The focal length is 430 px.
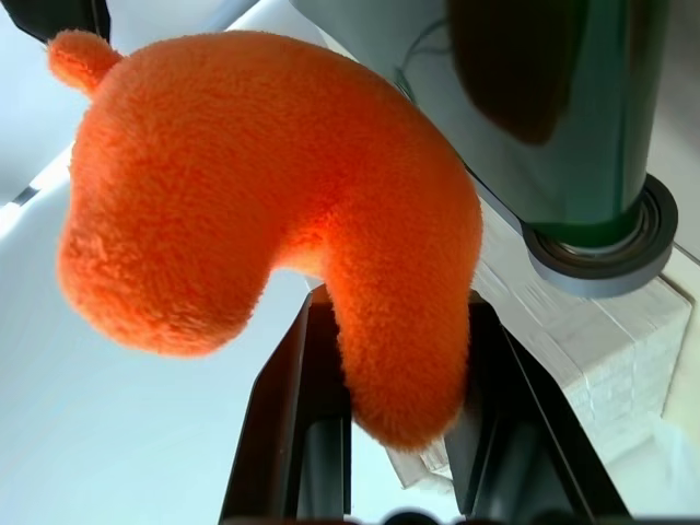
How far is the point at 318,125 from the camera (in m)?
0.068

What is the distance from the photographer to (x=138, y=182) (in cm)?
6.0

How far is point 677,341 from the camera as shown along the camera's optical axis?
242 millimetres

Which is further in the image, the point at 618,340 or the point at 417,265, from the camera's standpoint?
the point at 618,340

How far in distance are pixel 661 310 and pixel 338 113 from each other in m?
0.235

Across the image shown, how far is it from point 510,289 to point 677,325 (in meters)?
0.088

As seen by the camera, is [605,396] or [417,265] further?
[605,396]

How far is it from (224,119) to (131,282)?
0.088 feet

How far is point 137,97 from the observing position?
0.064 metres

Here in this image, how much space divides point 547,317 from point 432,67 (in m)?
0.178

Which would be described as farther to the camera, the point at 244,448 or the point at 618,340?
the point at 618,340

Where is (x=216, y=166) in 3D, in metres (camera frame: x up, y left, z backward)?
(0.014, 0.019, -0.062)

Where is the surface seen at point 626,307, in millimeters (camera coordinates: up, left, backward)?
(-25, -153, -237)

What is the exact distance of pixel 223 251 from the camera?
0.202ft

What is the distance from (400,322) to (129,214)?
0.041 meters

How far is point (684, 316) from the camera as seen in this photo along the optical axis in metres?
0.226

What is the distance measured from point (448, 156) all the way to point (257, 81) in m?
0.034

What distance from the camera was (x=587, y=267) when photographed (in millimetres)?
120

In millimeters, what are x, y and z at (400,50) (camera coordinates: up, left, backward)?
(73, -17, -147)

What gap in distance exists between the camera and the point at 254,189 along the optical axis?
0.207 feet

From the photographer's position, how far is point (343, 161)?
6.9 cm
